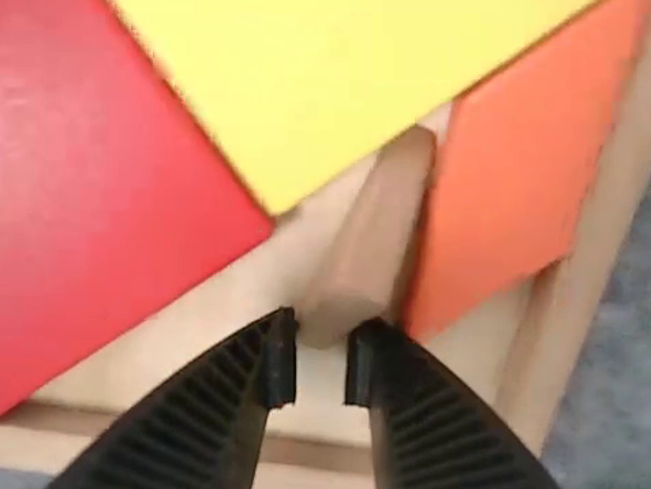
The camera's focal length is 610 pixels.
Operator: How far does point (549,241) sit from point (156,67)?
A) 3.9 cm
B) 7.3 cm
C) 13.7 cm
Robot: B
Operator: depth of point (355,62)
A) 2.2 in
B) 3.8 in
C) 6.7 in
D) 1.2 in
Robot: B
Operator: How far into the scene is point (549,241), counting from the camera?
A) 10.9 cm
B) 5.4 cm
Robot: A
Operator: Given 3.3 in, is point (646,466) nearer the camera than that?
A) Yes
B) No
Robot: B
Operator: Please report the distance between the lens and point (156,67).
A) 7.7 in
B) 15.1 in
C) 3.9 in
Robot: C
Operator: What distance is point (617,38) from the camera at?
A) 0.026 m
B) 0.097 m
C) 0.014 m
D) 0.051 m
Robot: B
